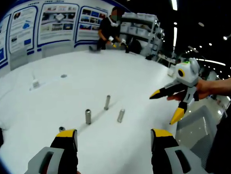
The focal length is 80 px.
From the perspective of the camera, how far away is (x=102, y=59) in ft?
2.586

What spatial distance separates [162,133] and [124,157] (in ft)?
0.470

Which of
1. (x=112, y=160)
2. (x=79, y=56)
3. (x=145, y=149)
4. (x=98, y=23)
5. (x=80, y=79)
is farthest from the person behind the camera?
(x=98, y=23)

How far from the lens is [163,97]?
16.86 inches

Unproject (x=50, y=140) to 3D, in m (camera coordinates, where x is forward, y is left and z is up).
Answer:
(0.137, 0.171, -0.140)

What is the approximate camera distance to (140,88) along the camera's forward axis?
45.8 centimetres

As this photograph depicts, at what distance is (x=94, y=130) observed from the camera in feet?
0.678

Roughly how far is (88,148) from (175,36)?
22.384 ft

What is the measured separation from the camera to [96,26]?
1996 millimetres

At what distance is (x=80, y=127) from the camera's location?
204mm

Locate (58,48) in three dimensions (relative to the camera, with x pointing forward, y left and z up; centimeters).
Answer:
(73.6, 65.2, 45.4)

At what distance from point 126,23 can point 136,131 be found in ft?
10.248

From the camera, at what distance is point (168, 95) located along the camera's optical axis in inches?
10.13

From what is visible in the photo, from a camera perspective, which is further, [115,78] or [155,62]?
[155,62]

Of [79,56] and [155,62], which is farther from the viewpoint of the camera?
[155,62]

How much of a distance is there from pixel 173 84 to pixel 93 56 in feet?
2.634

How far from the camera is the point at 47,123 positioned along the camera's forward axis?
17.4 cm
